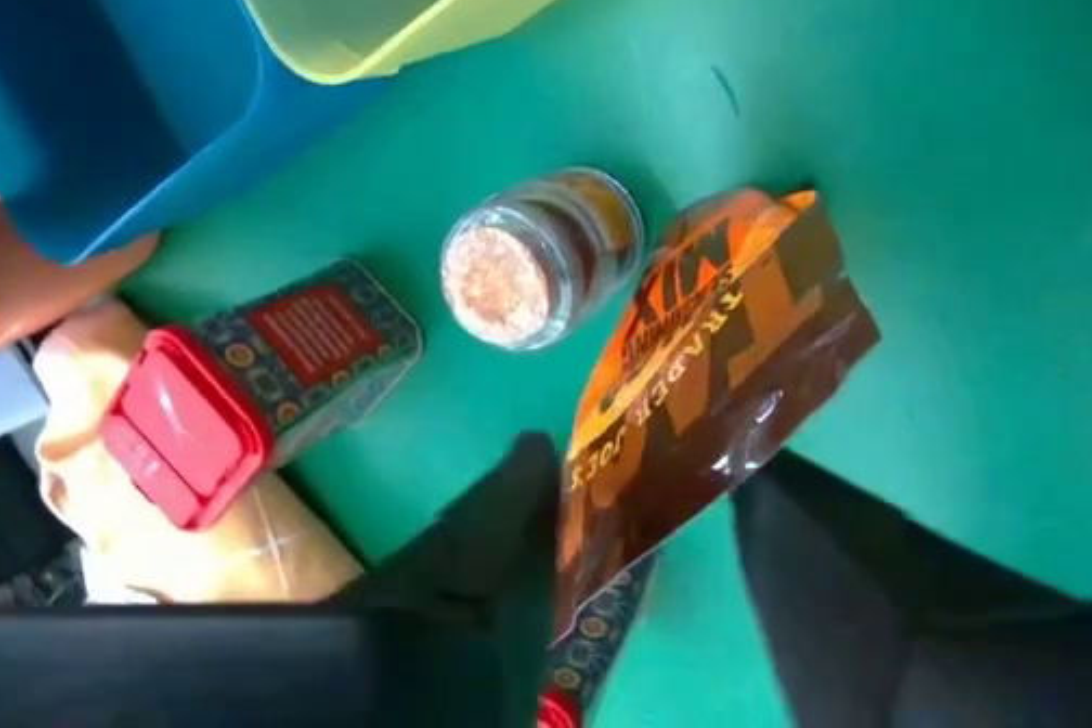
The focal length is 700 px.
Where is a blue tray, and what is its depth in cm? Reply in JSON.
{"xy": [96, 124], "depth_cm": 25.1}
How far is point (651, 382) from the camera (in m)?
0.084
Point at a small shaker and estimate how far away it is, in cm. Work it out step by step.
Position in the image: (538, 252)
Endpoints: (500, 193), (584, 319)
Apparent size = √((584 − 500)² + (319 − 193)²) = 151 px
Real size ≈ 3.9 cm
Depth = focal length × real size / apparent size = 700 × 3.9 / 151 = 18.1 cm
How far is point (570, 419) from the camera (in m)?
0.238
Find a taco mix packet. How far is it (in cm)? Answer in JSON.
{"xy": [722, 371], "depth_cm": 8.2}
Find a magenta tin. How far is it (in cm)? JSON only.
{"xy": [261, 371], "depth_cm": 20.3}
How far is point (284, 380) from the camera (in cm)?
20.6
